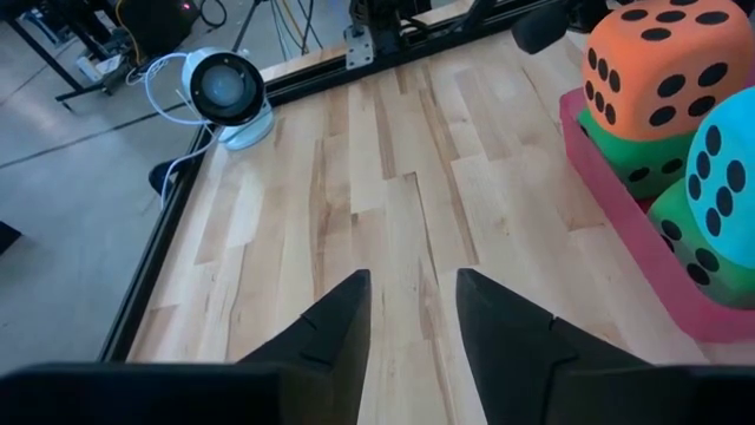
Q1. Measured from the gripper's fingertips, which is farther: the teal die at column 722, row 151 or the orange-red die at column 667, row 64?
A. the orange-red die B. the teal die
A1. A

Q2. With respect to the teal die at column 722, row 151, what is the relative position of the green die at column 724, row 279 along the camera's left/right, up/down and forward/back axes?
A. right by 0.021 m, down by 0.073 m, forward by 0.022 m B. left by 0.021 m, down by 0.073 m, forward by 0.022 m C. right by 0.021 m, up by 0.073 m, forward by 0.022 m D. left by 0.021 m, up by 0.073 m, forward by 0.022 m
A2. A

